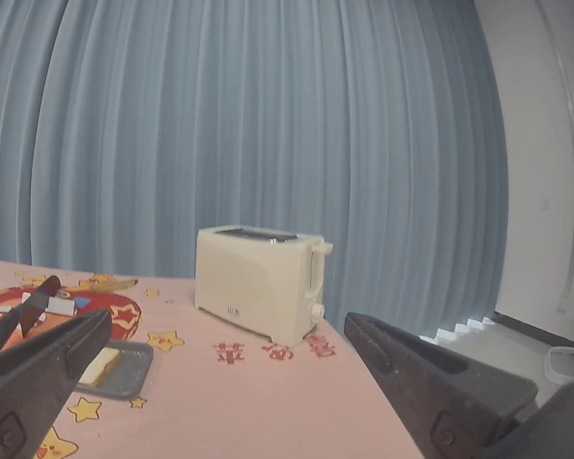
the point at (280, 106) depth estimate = 112.9cm
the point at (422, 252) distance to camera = 148.7cm
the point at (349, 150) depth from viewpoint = 126.7cm
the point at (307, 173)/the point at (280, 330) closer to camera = The point at (280, 330)
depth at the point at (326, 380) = 31.4cm
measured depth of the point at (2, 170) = 72.4cm
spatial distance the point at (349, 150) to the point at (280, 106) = 41.9cm
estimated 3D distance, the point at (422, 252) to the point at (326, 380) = 140.0cm
